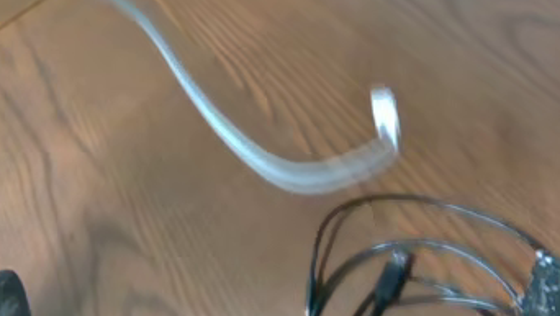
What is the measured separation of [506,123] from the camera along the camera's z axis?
486 millimetres

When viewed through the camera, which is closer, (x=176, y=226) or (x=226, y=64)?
(x=176, y=226)

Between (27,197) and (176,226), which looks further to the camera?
(27,197)

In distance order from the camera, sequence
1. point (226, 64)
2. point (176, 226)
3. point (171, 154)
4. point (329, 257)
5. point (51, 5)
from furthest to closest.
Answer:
point (51, 5) > point (226, 64) > point (171, 154) > point (176, 226) > point (329, 257)

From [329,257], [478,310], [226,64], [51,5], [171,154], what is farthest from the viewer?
[51,5]

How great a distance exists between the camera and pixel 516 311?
39.8cm

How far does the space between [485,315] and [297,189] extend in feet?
0.64

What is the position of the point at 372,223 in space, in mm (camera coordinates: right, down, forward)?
(80, 56, 469)

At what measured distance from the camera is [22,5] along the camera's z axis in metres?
0.86

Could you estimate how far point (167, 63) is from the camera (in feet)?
2.22

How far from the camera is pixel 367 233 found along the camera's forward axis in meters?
0.47

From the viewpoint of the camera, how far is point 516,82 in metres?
0.51

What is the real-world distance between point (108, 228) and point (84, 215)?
0.04m

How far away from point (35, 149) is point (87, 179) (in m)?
0.11

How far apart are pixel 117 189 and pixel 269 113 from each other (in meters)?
0.19

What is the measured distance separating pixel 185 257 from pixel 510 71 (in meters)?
0.36

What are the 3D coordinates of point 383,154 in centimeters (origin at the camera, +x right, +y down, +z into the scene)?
(9.7, -0.4, 50.5)

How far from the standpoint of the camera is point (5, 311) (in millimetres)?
92

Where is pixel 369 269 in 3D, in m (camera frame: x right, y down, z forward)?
(0.073, 0.092, 0.448)

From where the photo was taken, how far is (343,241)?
0.47 metres

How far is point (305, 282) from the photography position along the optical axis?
45.8 cm

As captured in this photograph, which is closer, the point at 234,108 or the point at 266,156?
the point at 266,156

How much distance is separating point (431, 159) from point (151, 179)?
290 millimetres
